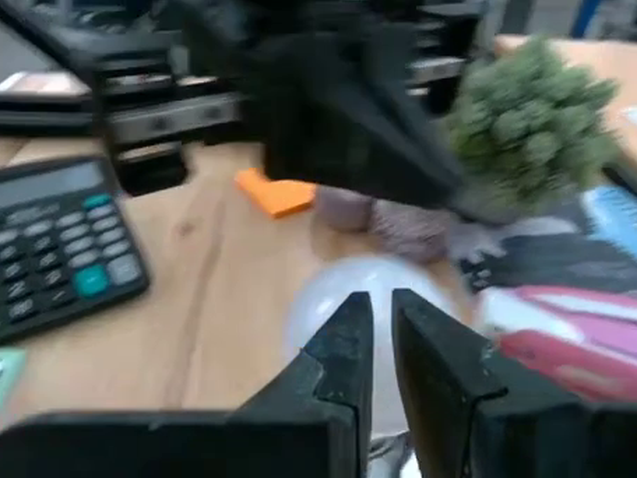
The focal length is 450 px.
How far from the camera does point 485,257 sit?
0.36 metres

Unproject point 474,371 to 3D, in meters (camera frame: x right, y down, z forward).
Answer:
(0.023, 0.019, 0.066)

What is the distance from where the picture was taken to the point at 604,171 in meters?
0.49

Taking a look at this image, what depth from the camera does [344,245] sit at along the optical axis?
0.38 metres

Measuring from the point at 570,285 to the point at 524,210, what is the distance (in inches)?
2.67

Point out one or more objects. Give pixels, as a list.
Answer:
- bulb (320,308)

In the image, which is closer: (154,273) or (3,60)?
(154,273)

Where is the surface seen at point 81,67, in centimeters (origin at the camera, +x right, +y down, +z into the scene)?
(-7.5, -5.4, 14.6)

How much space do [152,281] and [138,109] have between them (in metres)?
0.20

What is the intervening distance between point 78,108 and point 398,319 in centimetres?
53.2

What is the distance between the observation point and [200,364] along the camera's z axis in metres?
0.29

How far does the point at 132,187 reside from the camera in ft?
0.58

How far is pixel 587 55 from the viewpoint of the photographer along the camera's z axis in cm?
86.1

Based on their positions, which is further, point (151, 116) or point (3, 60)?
point (3, 60)

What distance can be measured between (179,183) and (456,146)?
0.754ft

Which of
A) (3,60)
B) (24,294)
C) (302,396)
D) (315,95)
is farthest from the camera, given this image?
(3,60)

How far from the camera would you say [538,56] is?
13.38 inches

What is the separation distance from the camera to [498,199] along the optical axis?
34.8cm
